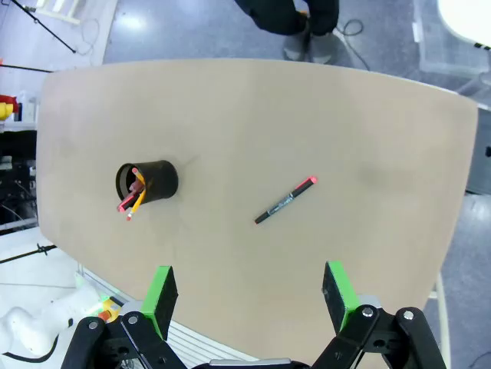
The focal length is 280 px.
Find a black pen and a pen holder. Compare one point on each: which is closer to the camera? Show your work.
Black pen: pixel (311, 180), depth ≈ 44.3 cm
Pen holder: pixel (159, 173), depth ≈ 51.2 cm
Compare the depths: 44.3 < 51.2
Closer: black pen
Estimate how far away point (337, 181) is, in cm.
43.4
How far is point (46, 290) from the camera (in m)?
1.058
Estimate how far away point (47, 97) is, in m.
0.746
